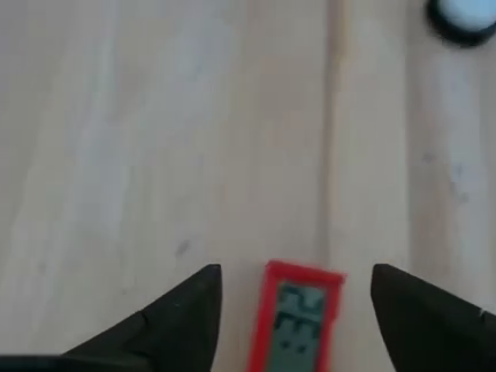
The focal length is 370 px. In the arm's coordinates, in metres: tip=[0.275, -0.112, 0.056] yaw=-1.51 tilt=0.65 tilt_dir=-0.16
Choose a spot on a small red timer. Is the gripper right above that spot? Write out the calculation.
Small red timer: at (295, 338)
Going straight down, the gripper lands at: (266, 289)
Offset right in the image: about 0.012 m
Offset up in the image: about -0.019 m
Image right, in the arm's axes = (cos(yaw), sin(yaw)) = (cos(-1.51), sin(-1.51)) = (0.061, -0.998)
Image up, in the arm's axes = (-sin(yaw), cos(yaw)) = (0.998, 0.061)
Move = offset right * image right + offset up * image up = 0.012 * (0.061, -0.998) + (-0.019) * (0.998, 0.061) = (-0.018, -0.013) m
Goal = tip + move = (0.275, -0.112) + (-0.018, -0.013) = (0.257, -0.125) m
Length of the move = sqrt((-0.018)^2 + (-0.013)^2) = 0.022 m
Lined up (within 0.02 m)? 0.022 >= 0.02, so no
